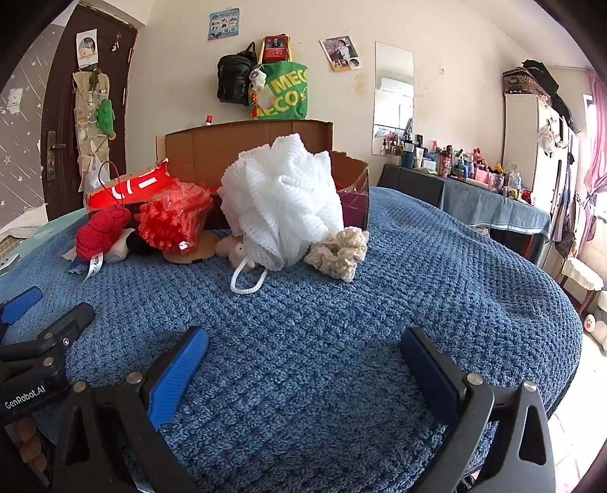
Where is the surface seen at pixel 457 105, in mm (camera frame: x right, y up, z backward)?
(1166, 1206, -1172)

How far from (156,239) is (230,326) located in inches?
3.63

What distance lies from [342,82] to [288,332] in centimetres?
156.6

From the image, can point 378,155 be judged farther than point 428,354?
Yes

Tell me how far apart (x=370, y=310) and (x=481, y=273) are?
0.13m

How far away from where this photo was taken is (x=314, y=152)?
16.92 inches

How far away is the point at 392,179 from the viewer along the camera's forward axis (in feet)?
4.23

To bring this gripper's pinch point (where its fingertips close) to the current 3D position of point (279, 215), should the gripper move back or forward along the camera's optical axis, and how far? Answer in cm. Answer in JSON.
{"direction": "forward", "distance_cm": 2.0}

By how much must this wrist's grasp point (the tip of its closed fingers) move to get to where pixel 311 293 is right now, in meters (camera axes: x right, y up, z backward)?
(0.003, 0.018, -0.013)

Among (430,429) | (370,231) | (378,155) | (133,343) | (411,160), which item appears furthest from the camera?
(378,155)

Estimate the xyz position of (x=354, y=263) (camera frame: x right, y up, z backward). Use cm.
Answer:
(3.2, 0.0, -14.8)

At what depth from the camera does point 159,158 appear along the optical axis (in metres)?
0.38

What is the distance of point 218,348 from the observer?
0.10 metres

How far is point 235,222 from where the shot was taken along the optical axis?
16.1 centimetres

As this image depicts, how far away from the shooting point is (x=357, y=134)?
1.30m

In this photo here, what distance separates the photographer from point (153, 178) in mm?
367

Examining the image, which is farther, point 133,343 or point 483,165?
point 483,165

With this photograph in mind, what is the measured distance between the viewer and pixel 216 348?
9.9 cm

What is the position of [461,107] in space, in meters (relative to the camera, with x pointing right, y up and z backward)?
(1.215, 1.203, -1.177)

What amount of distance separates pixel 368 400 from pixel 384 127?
1.61 m

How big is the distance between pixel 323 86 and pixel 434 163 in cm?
87.1

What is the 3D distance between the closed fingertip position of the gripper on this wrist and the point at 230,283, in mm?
59

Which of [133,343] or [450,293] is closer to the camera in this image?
[133,343]

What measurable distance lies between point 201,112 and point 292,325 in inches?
61.27

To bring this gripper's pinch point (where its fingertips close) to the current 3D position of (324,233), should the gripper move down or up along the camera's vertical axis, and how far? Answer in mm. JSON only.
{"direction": "up", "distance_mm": 57}

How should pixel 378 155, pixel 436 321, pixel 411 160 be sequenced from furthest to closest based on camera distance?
pixel 378 155, pixel 411 160, pixel 436 321

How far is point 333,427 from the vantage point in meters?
0.07
